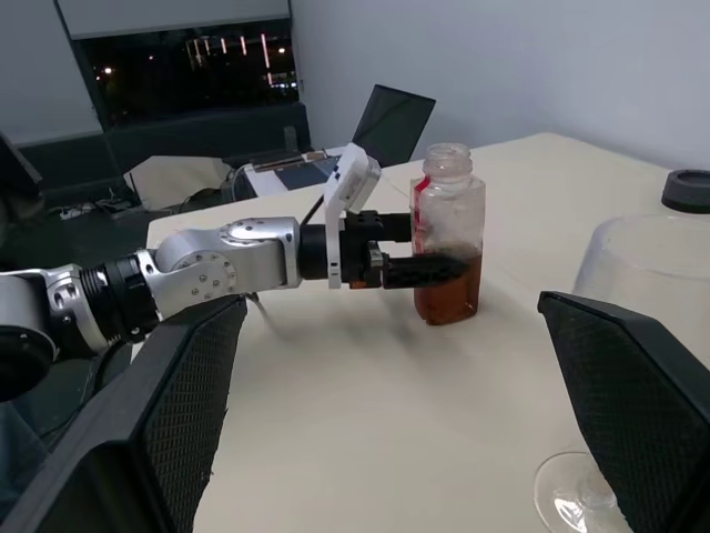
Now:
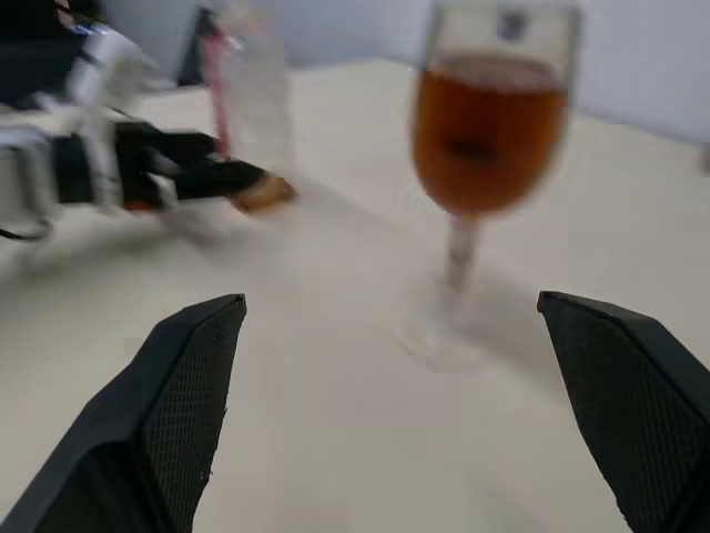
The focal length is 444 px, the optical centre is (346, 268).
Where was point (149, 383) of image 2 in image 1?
on the gripper
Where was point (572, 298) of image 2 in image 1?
on the gripper
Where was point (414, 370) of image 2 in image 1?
out of view
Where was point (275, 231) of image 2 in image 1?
[444, 345]
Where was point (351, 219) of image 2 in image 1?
[520, 341]
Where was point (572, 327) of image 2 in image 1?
on the gripper
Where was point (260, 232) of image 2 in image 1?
[430, 344]
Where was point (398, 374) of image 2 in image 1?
out of view
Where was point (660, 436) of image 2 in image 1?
on the gripper
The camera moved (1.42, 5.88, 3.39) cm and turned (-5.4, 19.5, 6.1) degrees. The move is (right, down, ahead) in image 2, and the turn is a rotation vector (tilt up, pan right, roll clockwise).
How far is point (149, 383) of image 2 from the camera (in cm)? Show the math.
In image 1: it moves with the camera, so can't triangulate
Estimated depth ≈ 6.2 cm
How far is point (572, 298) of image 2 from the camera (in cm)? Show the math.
In image 1: it moves with the camera, so can't triangulate
Estimated depth ≈ 9.5 cm
